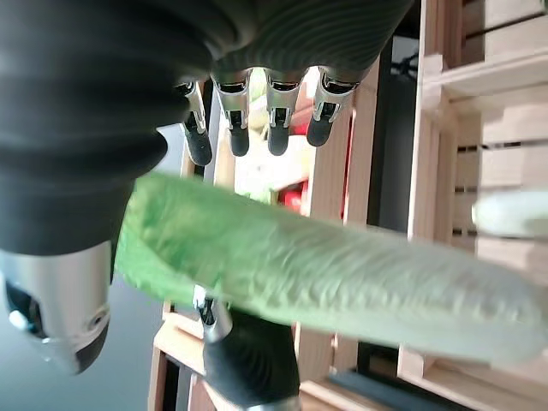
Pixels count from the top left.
Q: Quick sanity check: the point at (110, 272) more than 4 centimeters out from the camera?
A: Yes
Q: Tell me if the point at (33, 314) is farther away than the point at (280, 280).
A: No
Q: Verify: the point at (217, 80) has smaller depth from the camera than the point at (345, 360).
A: Yes
Q: Is the point at (356, 208) more distant from the camera than 20 centimeters?
A: Yes
Q: From the camera, how far is the point at (491, 386) in cm?
A: The point at (491, 386) is at a depth of 37.0 centimeters.
Q: Please give distance of the point at (345, 360) from the point at (217, 80). (Unit: cm)
A: The segment joining the point at (345, 360) and the point at (217, 80) has a length of 45.2 centimeters.
